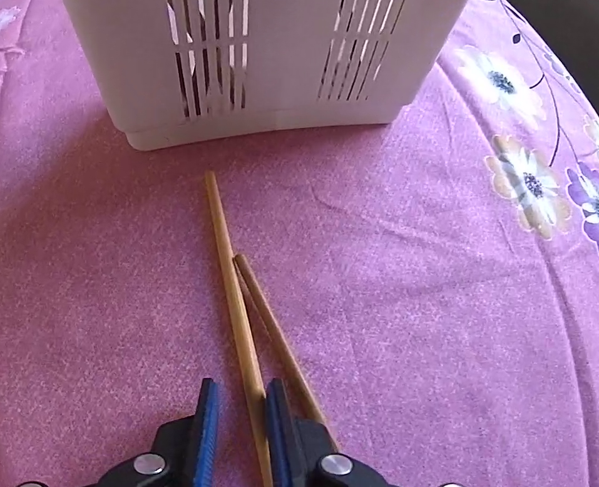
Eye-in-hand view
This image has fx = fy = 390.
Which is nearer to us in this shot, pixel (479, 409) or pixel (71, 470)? Pretty sure it's pixel (71, 470).
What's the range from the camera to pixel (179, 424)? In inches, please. 3.5 inches.
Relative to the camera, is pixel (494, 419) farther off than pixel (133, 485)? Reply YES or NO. YES
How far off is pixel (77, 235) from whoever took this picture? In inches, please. 5.4 inches, roughly.
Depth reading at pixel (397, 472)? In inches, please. Roughly 4.8 inches from the viewpoint.
